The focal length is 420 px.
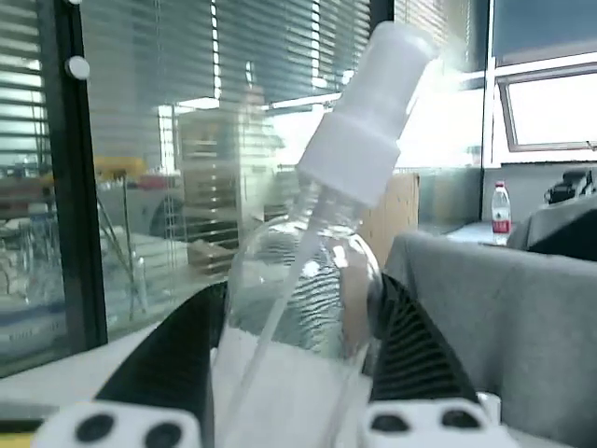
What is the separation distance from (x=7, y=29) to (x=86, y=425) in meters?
0.736

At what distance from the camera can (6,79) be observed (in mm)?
609

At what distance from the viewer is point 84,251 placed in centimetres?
70.3

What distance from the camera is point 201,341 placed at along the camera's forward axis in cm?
9.7

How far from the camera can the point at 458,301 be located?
0.587m

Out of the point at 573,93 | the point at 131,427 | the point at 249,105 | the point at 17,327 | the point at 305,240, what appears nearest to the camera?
the point at 131,427

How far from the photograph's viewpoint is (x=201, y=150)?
875 millimetres

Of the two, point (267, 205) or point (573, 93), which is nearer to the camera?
point (267, 205)

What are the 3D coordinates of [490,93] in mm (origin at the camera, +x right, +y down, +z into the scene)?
(937, -668, 2160)

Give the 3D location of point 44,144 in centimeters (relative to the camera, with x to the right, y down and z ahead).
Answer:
(-40.7, -12.4, 65.4)

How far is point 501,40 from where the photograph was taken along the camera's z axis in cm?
210.9

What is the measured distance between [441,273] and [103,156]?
58.8 cm

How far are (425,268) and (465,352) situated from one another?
0.126 m

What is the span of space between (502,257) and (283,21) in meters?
0.782

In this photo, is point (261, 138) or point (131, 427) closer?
point (131, 427)

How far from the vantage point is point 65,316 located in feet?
2.282

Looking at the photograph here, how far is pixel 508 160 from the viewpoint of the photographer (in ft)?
6.895

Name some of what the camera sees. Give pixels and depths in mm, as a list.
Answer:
- bottle (298, 299): 114 mm
